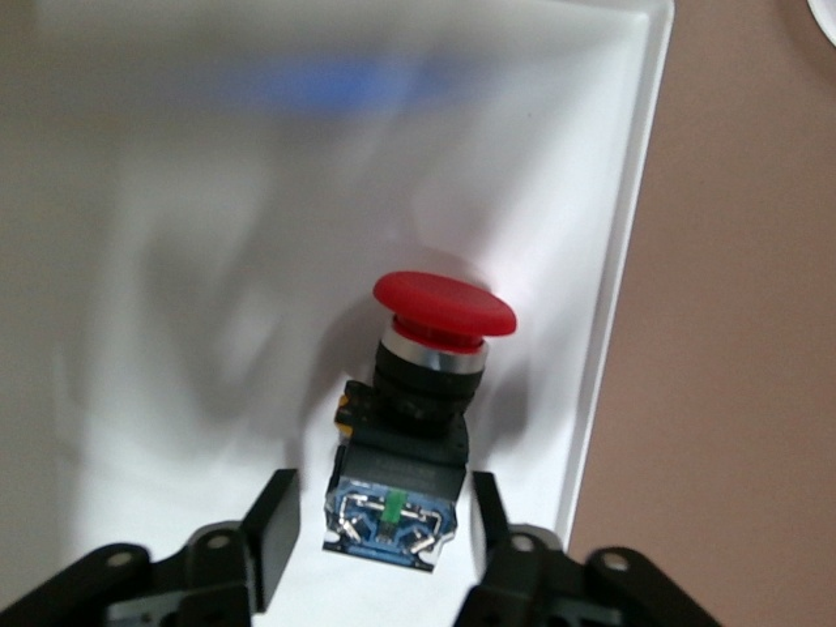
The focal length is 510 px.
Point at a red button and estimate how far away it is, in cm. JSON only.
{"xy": [438, 307], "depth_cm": 15.3}
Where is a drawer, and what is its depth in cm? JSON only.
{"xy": [197, 261], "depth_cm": 17.3}
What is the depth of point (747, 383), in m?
0.219
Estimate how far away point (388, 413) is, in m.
0.163
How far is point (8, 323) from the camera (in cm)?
17.4
